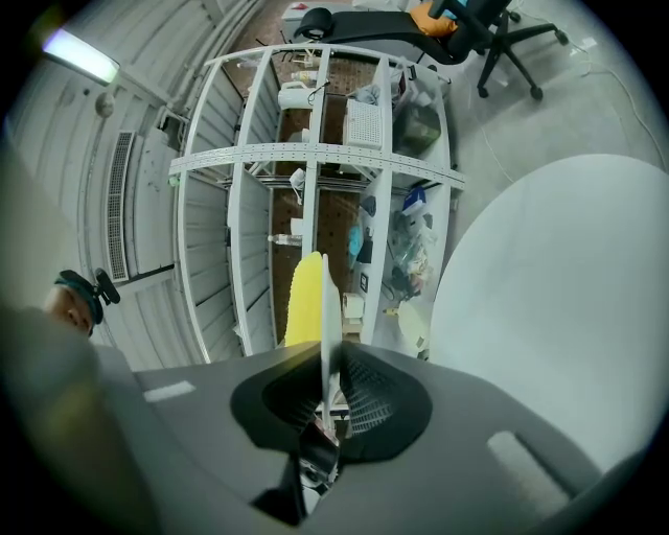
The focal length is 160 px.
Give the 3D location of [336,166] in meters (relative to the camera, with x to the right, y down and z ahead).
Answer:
(-0.003, -0.894, 1.291)

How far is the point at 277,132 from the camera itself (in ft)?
3.845

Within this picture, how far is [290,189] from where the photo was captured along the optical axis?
135.2cm

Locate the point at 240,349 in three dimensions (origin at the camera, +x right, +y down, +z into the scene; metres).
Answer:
(-1.145, 1.010, 1.595)

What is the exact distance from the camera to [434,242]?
3.067 ft

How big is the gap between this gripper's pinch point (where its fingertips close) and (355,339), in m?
1.120

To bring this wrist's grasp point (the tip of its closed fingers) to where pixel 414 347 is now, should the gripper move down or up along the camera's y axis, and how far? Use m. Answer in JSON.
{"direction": "down", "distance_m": 0.393}

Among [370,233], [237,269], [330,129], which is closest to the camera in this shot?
[237,269]

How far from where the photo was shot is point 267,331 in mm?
1414

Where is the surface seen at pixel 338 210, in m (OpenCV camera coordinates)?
(0.017, -0.514, 1.429)

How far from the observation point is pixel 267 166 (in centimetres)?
112.3

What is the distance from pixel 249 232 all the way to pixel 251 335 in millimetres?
728

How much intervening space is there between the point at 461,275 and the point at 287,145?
3.137 ft

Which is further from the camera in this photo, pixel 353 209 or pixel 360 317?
pixel 353 209

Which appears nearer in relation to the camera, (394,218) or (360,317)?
(360,317)

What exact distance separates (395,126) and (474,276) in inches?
48.99

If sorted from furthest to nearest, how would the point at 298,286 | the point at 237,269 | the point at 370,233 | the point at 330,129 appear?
the point at 330,129, the point at 370,233, the point at 237,269, the point at 298,286

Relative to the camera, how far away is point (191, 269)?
88.1 centimetres

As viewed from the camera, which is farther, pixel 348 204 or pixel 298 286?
pixel 348 204

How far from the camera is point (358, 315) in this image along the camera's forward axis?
1.046m

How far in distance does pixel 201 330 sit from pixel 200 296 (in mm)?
266

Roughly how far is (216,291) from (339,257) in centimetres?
118.3

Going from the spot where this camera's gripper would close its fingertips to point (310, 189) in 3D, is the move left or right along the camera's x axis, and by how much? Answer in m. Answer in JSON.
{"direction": "left", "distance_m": 0.126}

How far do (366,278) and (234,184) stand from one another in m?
0.982

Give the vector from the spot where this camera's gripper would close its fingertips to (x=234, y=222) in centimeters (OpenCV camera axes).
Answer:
(-56.0, -29.6, 66.9)

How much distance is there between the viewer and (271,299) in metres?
1.498

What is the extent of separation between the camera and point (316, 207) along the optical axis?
1356mm
